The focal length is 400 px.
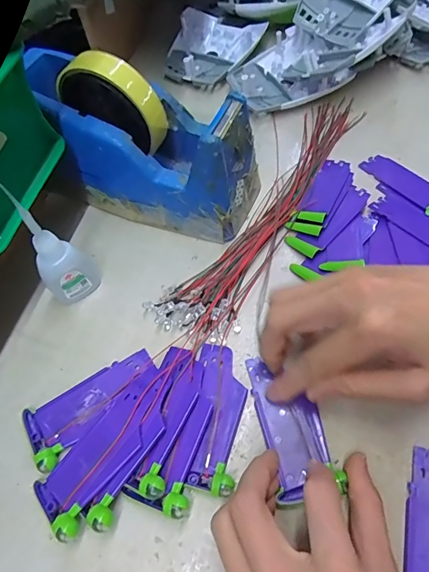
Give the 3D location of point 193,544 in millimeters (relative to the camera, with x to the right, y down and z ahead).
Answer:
(-12, 145, 222)

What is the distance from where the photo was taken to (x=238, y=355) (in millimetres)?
276

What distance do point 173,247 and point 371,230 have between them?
15.9 centimetres

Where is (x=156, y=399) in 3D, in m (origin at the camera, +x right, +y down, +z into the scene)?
(-0.036, 0.071, 0.248)

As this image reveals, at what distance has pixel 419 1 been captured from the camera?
0.407m

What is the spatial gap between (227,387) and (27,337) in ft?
0.499

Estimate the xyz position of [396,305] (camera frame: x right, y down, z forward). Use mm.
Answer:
(92, 10, 201)

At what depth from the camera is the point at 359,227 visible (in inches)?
12.37

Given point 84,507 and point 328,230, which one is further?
point 328,230

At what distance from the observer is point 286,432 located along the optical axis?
0.246 m

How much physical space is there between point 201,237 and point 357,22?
0.265 meters

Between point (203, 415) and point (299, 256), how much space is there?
0.463 ft

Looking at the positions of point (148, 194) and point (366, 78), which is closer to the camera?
point (148, 194)

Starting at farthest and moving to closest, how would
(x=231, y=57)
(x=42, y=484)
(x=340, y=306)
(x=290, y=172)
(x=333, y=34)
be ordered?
(x=231, y=57), (x=333, y=34), (x=290, y=172), (x=42, y=484), (x=340, y=306)

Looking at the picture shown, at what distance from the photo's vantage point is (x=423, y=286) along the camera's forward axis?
8.34 inches

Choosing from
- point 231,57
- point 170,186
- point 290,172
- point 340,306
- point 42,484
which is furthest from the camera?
point 231,57

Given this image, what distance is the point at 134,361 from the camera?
27.7 centimetres

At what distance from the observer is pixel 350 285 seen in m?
0.214

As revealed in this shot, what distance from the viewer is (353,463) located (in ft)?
0.749

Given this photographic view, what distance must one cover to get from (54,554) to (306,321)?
195 mm

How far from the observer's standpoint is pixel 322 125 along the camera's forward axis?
0.380m

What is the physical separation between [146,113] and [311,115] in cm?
18.5
